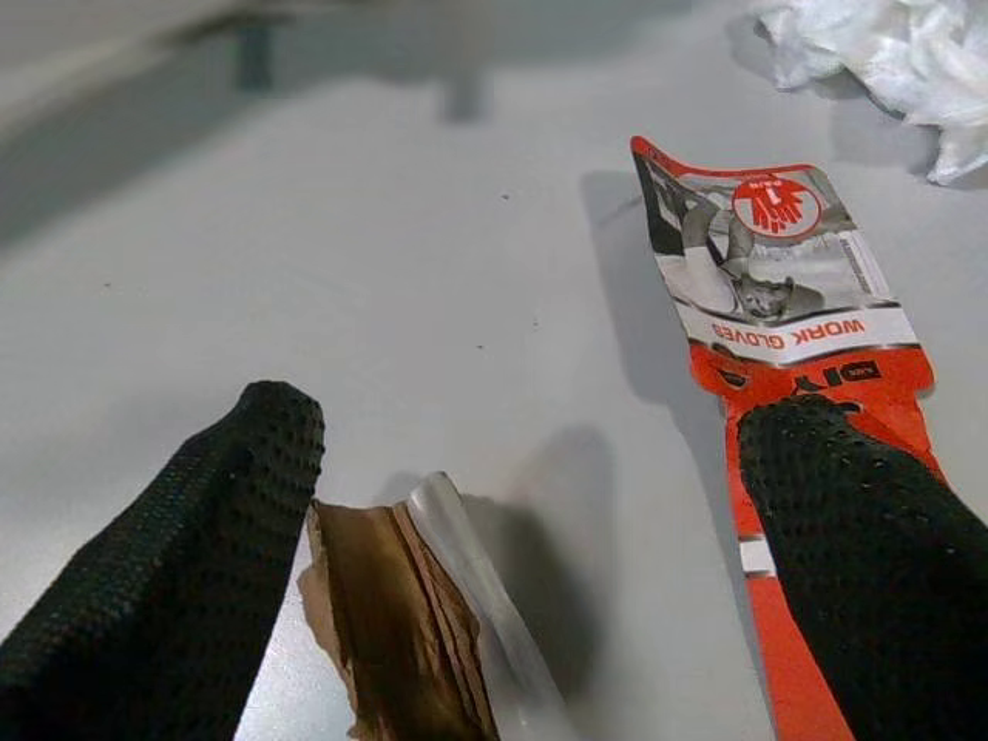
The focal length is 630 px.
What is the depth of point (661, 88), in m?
0.206
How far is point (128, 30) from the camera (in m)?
0.243
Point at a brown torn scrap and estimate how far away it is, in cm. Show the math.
Location: (389, 616)
Edges: (316, 637), (469, 609)
Size in pixels = √((469 - 316)² + (637 - 609)²) = 156 px
Physical size ≈ 2.8 cm
Distance from the camera = focal length · physical size / size in pixels = 630 · 2.8 / 156 = 11.3 cm
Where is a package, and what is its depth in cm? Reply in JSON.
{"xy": [866, 556], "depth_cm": 6.9}
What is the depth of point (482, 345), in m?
0.161
